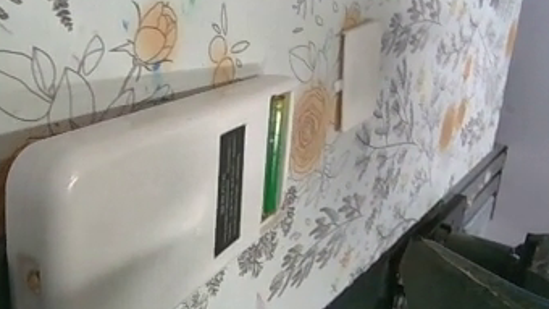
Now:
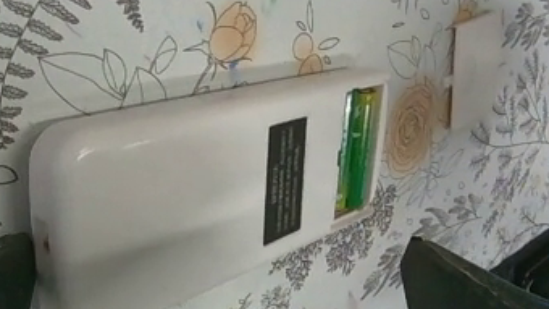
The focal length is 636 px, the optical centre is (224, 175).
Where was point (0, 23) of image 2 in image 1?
out of view
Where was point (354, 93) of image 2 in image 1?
[272, 99]
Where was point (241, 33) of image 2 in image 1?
[163, 34]
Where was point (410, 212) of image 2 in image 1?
[308, 212]
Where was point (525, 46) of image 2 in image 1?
[396, 53]
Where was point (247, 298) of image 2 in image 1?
[169, 307]
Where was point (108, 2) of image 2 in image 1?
out of view
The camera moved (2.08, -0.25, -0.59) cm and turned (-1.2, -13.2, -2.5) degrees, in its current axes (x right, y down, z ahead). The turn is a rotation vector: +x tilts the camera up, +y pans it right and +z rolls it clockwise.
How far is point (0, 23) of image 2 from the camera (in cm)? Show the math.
Same point in image 1: out of view, so can't triangulate
Depth by eye ≈ 13.4 cm
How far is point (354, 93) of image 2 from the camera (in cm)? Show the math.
Same point in image 1: (272, 99)
Lens distortion: small
Without the rotation = (272, 99) rotated by (1.2, 13.2, 2.5) degrees = (429, 87)
Shift in x = 429 - 354 = 75 px
Pixels from centre = 429 - 224 = 205 px
Depth = (focal length * move right - pixels from centre * move ahead) / shift = (636 * 2.08 - 205 * (-0.59)) / 75 = (1322.88 - (-120.95)) / 75 = 1443.83 / 75 = 19.3 cm
